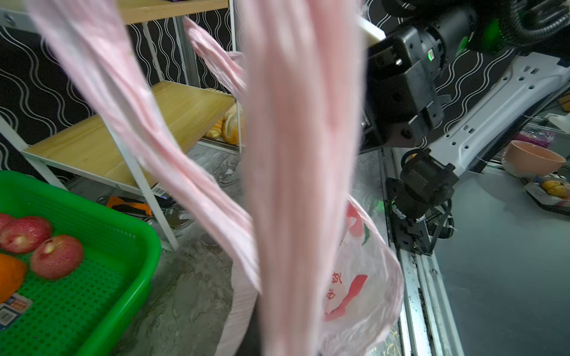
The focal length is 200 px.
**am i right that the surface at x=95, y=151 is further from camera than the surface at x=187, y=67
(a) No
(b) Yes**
(a) No

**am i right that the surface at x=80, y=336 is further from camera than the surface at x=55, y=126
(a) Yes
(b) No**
(b) No

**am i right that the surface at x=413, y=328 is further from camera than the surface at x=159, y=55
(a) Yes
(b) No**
(b) No

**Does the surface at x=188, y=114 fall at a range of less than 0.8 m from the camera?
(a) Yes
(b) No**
(a) Yes

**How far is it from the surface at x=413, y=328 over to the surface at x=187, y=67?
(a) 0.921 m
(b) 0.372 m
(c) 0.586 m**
(a) 0.921 m

